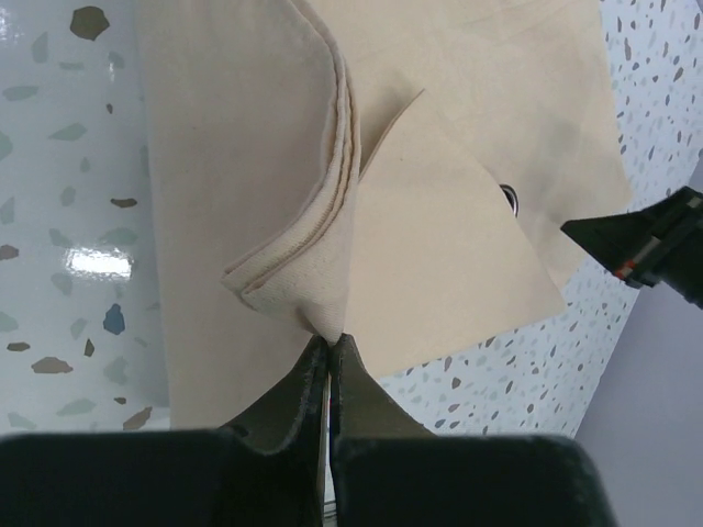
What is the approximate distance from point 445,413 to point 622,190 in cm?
40.6

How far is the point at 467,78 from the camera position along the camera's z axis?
376 mm

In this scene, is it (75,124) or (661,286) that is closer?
(75,124)

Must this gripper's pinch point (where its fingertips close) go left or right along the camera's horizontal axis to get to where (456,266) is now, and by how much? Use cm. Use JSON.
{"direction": "right", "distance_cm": 9.5}

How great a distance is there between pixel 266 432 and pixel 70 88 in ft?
0.789

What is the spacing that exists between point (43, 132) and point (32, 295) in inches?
3.67

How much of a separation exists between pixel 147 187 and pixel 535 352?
0.557m

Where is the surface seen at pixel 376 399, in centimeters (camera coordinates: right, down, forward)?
(0.4, 2.7, 8.8)

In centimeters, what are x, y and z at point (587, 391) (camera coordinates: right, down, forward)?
(42.5, 23.1, 78.9)

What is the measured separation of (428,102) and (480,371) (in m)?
0.357

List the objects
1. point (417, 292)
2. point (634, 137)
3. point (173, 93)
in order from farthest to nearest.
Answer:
point (634, 137) > point (417, 292) > point (173, 93)

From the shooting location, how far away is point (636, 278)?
39.9 centimetres

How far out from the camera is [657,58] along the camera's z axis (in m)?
0.551

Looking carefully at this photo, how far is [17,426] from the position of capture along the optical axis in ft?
0.864

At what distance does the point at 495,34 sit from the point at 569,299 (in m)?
0.402

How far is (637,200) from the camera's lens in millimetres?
650

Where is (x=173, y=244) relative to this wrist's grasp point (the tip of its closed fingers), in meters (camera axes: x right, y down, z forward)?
(-0.101, -0.038, 0.102)

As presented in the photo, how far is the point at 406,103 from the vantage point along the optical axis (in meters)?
0.348

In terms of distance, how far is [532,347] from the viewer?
609 mm

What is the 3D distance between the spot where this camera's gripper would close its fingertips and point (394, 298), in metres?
0.208

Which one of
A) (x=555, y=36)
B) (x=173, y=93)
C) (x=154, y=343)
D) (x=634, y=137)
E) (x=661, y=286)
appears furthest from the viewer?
(x=661, y=286)

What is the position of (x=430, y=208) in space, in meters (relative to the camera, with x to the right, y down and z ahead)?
(0.057, -0.047, 0.345)

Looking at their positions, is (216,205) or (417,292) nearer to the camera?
(216,205)

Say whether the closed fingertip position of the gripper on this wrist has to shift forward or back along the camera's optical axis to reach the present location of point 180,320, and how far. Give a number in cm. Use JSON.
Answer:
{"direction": "forward", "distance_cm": 11.5}

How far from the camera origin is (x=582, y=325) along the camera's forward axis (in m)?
0.683

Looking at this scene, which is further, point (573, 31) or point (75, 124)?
point (573, 31)

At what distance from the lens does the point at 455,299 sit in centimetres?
39.5
